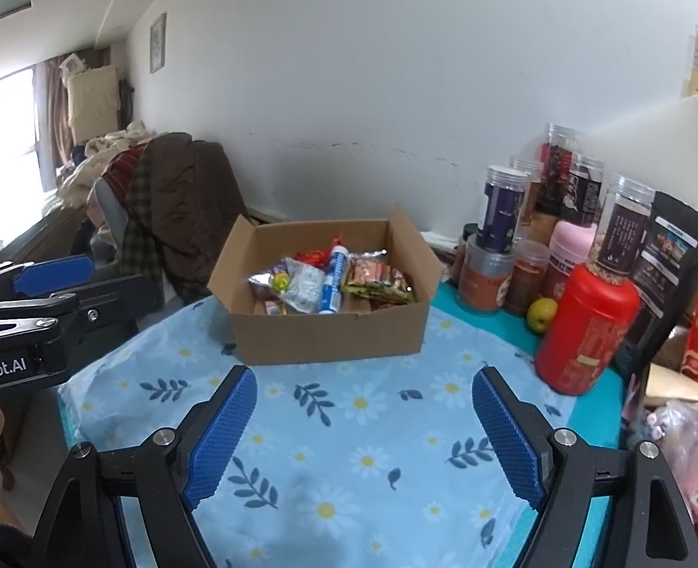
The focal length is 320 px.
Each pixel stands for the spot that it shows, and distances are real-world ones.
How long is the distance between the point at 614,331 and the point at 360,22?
0.810 m

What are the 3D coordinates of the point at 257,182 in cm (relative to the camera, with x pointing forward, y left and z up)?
(113.0, 34.2, 37.3)

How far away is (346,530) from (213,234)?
2.979 ft

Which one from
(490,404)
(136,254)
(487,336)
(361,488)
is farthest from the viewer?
(136,254)

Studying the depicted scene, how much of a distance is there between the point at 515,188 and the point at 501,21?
1.220ft

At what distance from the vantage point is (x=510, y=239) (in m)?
0.413

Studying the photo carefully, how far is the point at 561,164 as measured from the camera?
429 mm

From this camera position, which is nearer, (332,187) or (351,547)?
(351,547)

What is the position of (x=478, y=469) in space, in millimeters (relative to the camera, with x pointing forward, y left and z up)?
(265, -125, -185)

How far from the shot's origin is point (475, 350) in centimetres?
41.1

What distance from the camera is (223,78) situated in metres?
1.041

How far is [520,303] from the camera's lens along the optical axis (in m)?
0.471

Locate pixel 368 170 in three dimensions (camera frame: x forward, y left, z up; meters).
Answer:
(0.778, -0.048, 0.284)

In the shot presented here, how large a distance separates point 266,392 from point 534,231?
0.473 m

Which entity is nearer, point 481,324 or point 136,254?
point 481,324

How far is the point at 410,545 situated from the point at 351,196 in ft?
2.595

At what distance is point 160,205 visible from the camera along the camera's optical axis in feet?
2.528

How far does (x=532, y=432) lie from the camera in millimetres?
73

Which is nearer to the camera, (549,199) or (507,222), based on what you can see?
(507,222)

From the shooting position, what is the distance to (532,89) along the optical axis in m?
0.439

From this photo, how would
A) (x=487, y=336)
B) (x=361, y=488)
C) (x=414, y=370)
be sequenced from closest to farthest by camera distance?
(x=361, y=488)
(x=414, y=370)
(x=487, y=336)

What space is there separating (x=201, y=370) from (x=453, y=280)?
441mm

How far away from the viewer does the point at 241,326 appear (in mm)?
354
